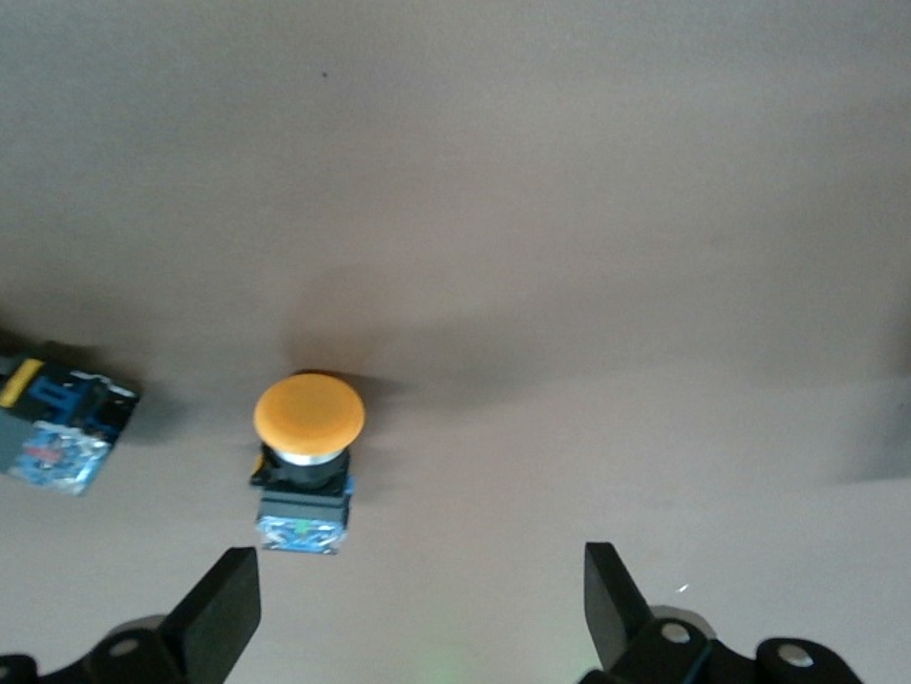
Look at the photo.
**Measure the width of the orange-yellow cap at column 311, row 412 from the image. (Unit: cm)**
About 3.9 cm.

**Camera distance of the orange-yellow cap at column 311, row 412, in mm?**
About 202 mm.

